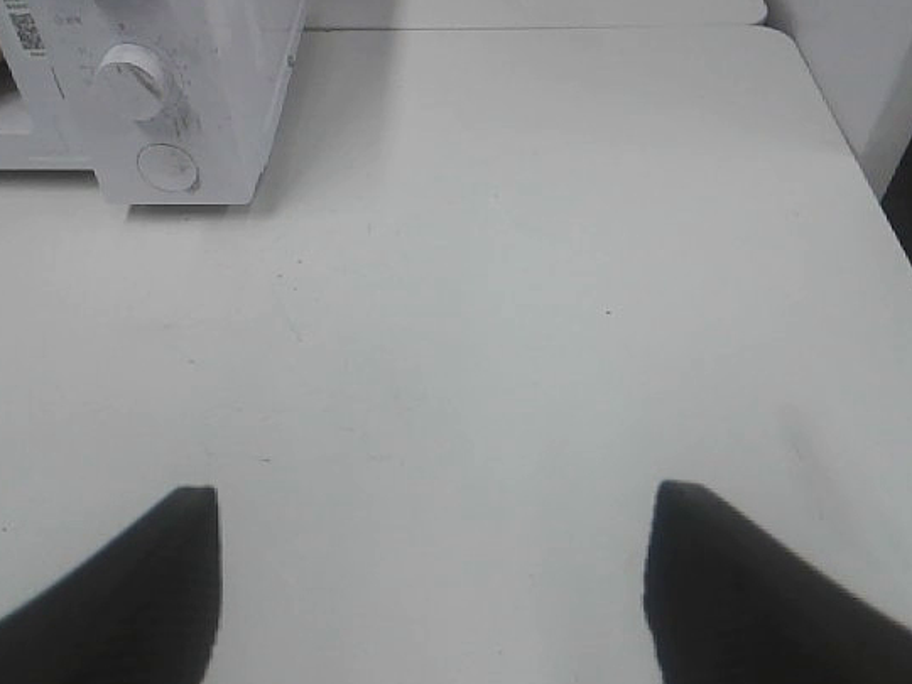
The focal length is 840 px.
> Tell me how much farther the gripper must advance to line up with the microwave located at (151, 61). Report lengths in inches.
Something like 14.7in.
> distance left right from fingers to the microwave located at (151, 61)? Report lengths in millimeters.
Close to 142mm to the left.
